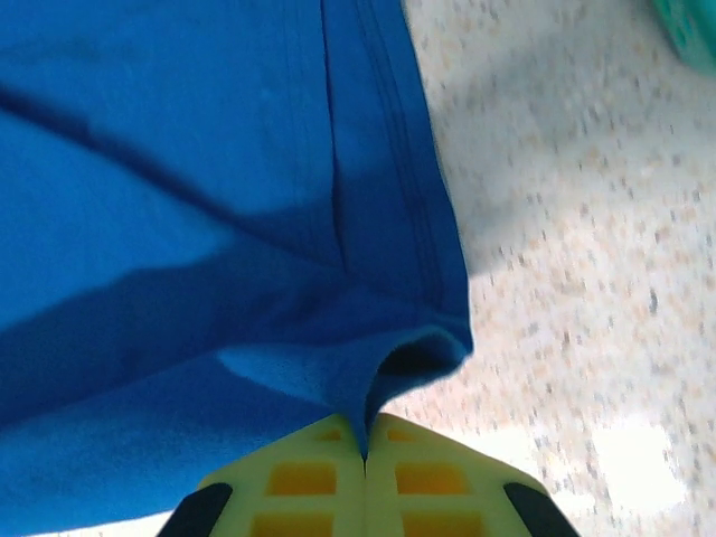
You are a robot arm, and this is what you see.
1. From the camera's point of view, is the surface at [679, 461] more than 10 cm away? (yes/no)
yes
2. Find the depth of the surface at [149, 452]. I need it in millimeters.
about 175 mm
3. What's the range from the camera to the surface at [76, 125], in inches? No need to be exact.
about 9 in
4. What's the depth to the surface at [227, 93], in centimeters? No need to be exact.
about 20 cm
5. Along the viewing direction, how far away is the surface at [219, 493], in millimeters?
about 61 mm
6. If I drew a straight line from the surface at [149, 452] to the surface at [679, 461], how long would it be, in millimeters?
about 202 mm
